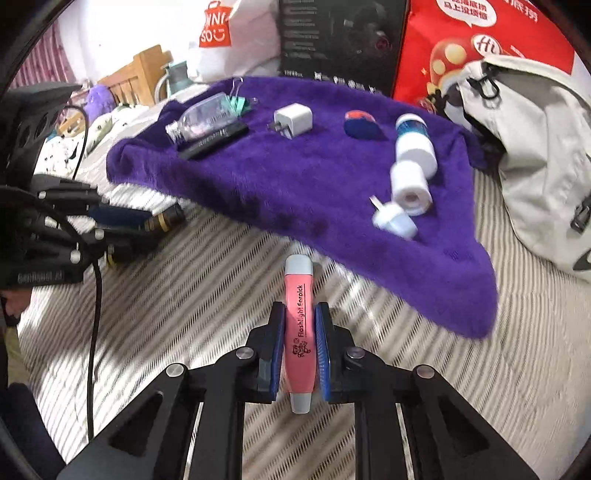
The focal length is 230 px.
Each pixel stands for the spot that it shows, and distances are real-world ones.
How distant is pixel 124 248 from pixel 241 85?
0.931 feet

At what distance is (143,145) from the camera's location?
0.186 m

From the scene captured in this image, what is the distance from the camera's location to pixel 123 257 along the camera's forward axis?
0.458 feet

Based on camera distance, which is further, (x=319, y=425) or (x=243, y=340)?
(x=243, y=340)

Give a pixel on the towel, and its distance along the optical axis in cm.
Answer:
[295, 184], 17.4 cm

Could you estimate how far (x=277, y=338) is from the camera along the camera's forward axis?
0.294 feet

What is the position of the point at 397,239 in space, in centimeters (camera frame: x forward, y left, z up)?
(10.6, -4.8, 0.6)

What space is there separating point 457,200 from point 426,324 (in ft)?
0.304

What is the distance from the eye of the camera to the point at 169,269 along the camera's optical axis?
0.141 m

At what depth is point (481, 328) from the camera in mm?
106

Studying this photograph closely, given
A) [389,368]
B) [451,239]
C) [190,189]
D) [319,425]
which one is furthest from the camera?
[190,189]

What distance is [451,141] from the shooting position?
18.2cm

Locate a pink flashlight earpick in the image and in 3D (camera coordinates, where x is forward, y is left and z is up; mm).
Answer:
[300,325], at (111, 0, -38)

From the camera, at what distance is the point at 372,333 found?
0.389ft

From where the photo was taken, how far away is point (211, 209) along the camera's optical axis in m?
0.165

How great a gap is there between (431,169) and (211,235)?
183 millimetres

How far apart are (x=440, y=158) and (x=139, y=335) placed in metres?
0.311

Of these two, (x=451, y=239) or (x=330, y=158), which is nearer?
(x=451, y=239)

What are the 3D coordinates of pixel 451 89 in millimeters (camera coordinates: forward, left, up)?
(179, -186, 199)
